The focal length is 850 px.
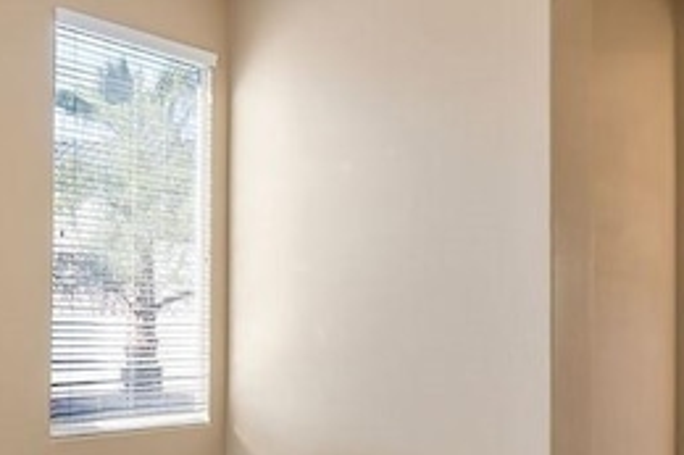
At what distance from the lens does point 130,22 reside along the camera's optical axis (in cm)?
500

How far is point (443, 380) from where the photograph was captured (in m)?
4.41

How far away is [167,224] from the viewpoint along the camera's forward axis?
512 centimetres

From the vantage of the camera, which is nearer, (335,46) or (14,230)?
(14,230)

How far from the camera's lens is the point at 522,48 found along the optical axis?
4.33 metres

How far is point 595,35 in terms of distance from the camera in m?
5.00

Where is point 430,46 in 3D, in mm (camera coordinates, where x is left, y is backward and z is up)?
(-430, -4674, 914)

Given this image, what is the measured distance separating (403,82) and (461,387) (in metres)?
1.65

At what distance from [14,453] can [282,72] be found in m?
2.75

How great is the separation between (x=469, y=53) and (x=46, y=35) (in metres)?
2.19

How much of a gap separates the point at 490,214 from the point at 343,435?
58.4 inches

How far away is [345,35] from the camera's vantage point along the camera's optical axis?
504cm

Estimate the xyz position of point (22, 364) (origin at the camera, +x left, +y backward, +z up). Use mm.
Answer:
(1667, -4213, -706)

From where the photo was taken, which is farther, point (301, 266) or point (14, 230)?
point (301, 266)

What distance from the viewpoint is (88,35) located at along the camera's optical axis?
479 centimetres

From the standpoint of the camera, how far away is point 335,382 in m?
4.84

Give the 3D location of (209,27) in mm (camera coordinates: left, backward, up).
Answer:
(858, -5517, 1238)

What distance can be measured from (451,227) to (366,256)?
54 cm

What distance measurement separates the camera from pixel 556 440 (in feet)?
13.2

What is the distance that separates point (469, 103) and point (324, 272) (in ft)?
4.02
